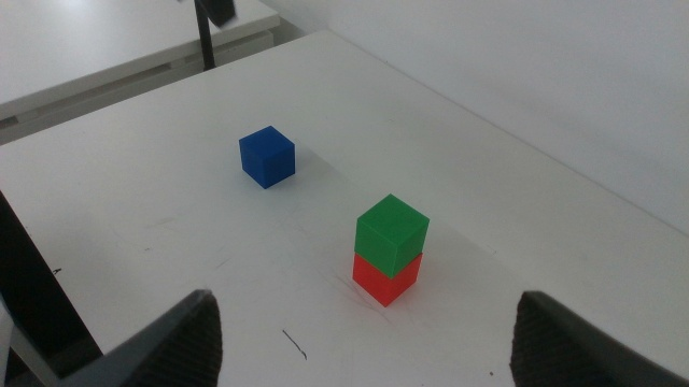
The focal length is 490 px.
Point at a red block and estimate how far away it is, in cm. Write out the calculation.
Position in the image: (383, 288)
Endpoints: (354, 280), (416, 280)
Span in pixels = 416 - 354 = 62 px
True span ≈ 6.7 cm
Distance from the camera = focal length * true span / span in pixels = 490 * 6.7 / 62 = 53.0 cm
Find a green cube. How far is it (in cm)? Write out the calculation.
Position in the image: (393, 225)
Endpoints: (369, 261), (411, 208)
Span in pixels = sqrt((411 - 369)^2 + (261 - 208)^2) = 68 px
True span ≈ 6.8 cm
Distance from the camera = focal length * true span / span in pixels = 490 * 6.8 / 68 = 49.0 cm
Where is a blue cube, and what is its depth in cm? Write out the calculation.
Position in the image: (266, 148)
Endpoints: (256, 132), (279, 179)
Span in pixels = sqrt((279 - 256)^2 + (179 - 132)^2) = 52 px
True span ≈ 6.7 cm
Distance from the camera = focal length * true span / span in pixels = 490 * 6.7 / 52 = 63.1 cm
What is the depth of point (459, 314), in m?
0.519
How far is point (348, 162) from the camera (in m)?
0.672
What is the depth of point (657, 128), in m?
0.578
